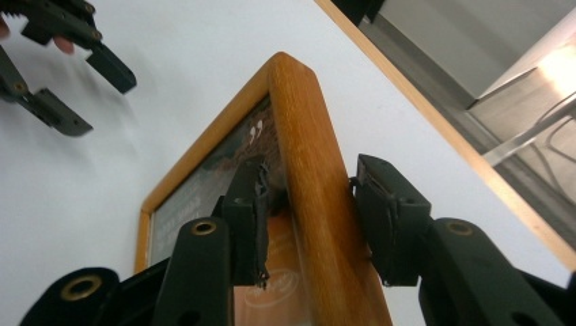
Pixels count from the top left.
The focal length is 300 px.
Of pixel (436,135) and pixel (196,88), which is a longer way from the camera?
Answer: pixel (436,135)
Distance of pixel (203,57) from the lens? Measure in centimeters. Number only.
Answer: 34.1
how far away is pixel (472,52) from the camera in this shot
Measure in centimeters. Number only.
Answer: 151.3
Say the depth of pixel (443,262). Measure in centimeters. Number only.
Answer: 6.1
